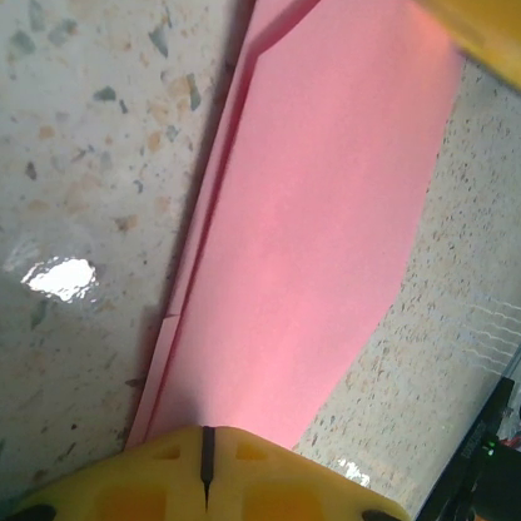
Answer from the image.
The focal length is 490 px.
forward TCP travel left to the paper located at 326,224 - 3.2 cm
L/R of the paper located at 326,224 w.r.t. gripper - right
